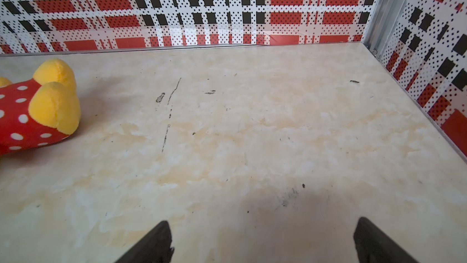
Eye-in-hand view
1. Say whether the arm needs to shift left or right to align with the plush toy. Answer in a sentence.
Compared with the jaws, the plush toy is off to the left.
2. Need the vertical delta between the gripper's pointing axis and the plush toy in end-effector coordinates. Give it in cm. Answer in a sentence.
In the eye-in-hand camera, the up/down gap between the gripper's aim and the plush toy is 1.8 cm up.
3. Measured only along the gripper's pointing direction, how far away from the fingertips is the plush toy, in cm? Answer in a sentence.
The remaining forward travel before the fingers are even with the plush toy is 11.8 cm.
